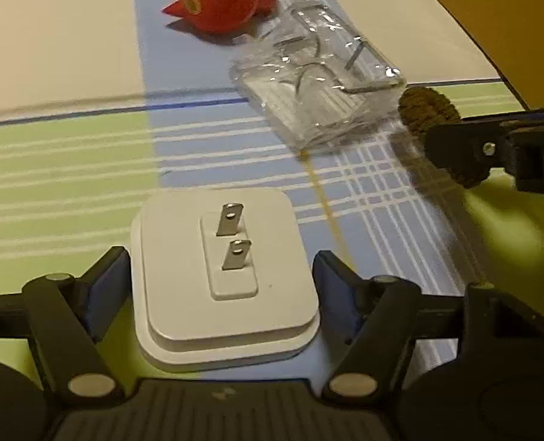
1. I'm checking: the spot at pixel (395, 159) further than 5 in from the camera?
Yes.
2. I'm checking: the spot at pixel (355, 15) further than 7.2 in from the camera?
Yes.
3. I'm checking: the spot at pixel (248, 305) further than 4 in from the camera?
Yes.
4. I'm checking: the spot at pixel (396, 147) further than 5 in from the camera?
Yes.
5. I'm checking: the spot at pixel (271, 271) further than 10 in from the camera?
No.
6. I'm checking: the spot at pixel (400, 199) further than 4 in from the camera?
Yes.
